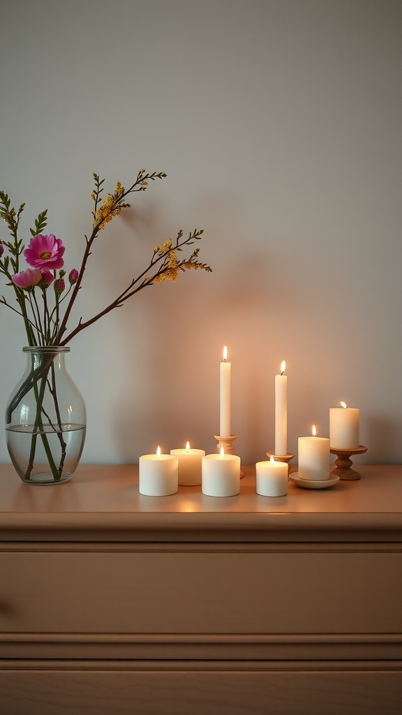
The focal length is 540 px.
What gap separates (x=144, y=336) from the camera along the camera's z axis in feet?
3.96

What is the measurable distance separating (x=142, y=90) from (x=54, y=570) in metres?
1.00

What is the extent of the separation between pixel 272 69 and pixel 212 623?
1112mm

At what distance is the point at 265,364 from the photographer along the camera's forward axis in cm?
120

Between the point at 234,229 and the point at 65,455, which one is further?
the point at 234,229

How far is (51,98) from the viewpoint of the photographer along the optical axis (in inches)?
47.4

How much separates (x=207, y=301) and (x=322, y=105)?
50 centimetres

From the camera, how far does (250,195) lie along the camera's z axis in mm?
1196

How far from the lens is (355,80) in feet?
3.90

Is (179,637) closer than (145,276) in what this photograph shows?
Yes

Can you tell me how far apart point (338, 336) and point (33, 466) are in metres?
0.70

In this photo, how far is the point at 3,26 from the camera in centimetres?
120

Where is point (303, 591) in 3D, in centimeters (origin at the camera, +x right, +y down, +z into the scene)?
(15, 35, 80)

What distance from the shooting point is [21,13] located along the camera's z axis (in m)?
1.20

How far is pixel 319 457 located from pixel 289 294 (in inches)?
15.8

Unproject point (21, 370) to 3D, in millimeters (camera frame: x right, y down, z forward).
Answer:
(-403, 29, 1215)

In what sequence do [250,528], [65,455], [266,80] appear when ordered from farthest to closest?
[266,80] > [65,455] > [250,528]

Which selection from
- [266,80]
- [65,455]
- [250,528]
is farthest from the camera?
[266,80]

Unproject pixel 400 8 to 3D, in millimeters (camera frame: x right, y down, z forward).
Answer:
(439, -768, 1188)

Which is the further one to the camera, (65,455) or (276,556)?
(65,455)

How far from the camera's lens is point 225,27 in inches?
46.9

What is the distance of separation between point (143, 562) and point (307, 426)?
0.53 meters

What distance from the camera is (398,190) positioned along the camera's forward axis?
119 centimetres
